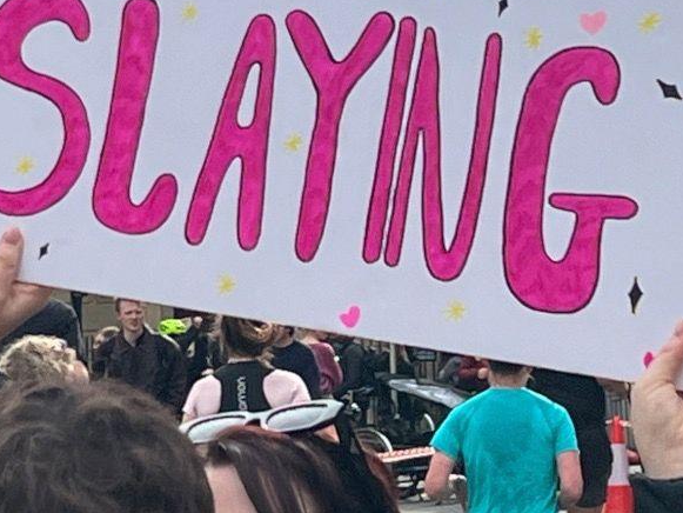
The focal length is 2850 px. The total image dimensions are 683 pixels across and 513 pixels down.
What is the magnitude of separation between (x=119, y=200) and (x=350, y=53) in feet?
1.12

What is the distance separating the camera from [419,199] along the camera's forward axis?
3.49m

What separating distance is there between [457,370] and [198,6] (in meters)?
20.4

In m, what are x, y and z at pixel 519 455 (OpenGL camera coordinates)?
(0.67, -0.75, -10.89)

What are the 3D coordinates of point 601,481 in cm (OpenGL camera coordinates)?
(117, -101, -1307)

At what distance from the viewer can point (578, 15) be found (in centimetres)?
343

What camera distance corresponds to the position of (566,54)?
11.2 ft

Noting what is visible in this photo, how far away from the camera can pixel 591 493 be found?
12973 millimetres

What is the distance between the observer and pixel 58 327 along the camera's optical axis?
49.3ft

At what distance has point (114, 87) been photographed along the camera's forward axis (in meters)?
3.61

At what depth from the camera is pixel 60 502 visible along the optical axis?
2.10m

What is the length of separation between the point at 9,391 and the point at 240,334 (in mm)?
12225

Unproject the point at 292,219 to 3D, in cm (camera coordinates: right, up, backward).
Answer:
(-6, 5, -355)

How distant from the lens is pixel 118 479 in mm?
2131

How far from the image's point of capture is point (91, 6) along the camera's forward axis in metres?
3.62

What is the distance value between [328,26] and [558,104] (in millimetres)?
331

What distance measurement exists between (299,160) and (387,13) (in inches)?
8.4

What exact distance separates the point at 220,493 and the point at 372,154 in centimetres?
47
